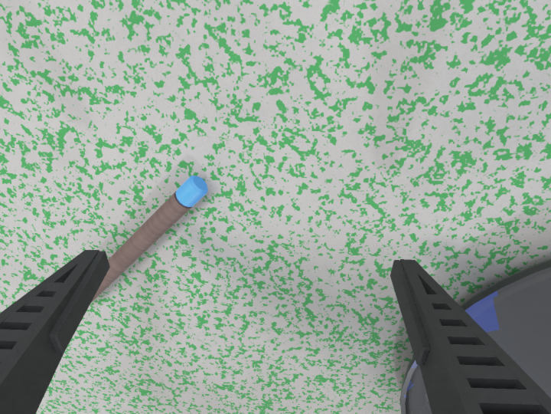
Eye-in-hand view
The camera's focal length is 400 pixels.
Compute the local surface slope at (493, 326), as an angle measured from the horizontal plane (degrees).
Roughly 0°.
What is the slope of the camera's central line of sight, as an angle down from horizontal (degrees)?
Roughly 58°.
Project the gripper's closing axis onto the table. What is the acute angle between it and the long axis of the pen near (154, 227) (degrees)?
Roughly 47°.
